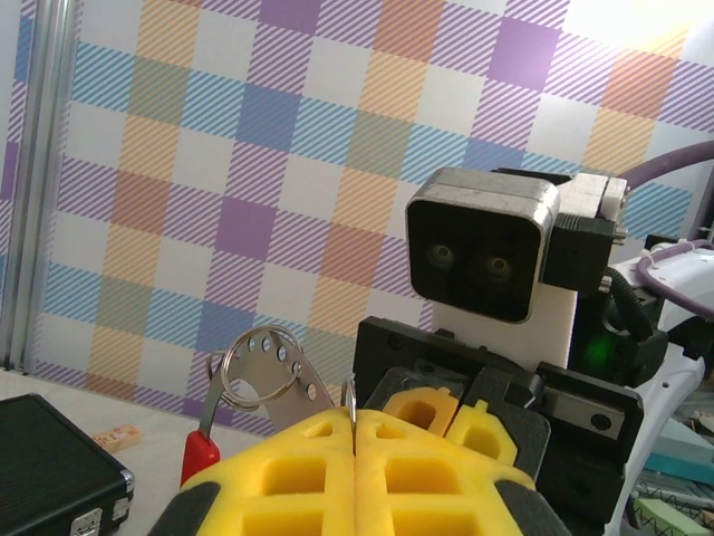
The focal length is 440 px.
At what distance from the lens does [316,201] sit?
0.69 metres

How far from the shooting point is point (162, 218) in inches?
27.89

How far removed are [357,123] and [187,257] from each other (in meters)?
0.35

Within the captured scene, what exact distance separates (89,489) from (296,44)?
621mm

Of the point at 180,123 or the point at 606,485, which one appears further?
the point at 180,123

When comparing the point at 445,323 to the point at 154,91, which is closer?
the point at 445,323

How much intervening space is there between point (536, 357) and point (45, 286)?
0.81m

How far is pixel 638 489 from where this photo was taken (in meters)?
0.78

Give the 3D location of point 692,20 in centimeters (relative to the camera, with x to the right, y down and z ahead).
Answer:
(49.9, -36.4, 63.7)

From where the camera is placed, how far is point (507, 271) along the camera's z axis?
0.434 feet

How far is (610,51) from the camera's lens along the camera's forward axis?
0.64m

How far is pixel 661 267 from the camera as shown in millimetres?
353

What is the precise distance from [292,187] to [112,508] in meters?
0.47

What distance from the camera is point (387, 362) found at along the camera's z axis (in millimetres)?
172

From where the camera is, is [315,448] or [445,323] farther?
[445,323]

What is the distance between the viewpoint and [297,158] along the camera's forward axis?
2.245 feet

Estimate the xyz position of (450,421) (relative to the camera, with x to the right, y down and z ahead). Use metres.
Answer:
(0.030, 0.046, 0.133)

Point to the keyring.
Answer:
(315, 391)
